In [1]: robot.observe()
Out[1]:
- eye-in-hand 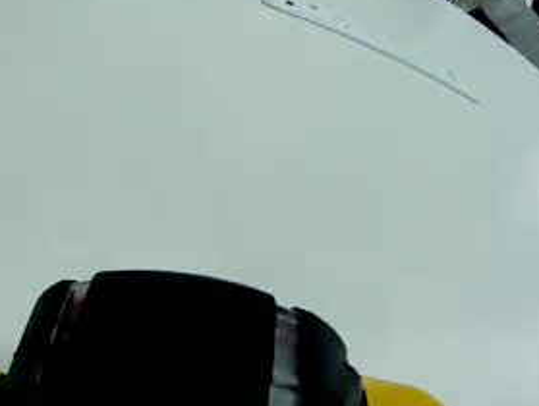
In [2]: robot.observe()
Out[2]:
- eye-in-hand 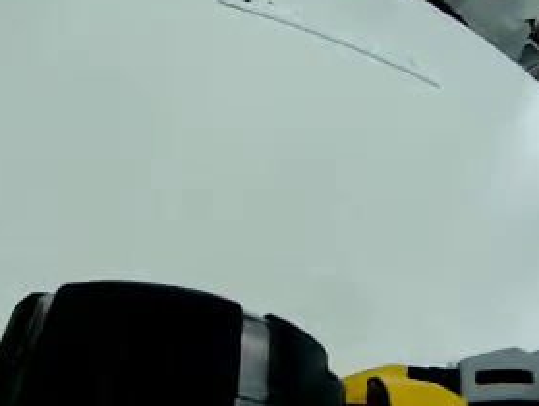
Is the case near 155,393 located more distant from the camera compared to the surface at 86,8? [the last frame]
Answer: No
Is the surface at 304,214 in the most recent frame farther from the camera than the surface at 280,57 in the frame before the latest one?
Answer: No
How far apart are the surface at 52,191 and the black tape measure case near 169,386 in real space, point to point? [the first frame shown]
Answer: 128 mm
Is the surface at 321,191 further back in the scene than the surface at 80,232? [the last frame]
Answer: Yes
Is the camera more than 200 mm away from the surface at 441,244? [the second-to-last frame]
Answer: Yes
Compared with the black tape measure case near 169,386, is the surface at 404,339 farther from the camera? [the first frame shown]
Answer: Yes
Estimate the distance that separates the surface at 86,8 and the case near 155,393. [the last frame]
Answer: 305 mm
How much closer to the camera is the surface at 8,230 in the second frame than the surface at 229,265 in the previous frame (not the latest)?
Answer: 34 mm
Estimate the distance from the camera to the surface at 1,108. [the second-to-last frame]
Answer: 171 mm
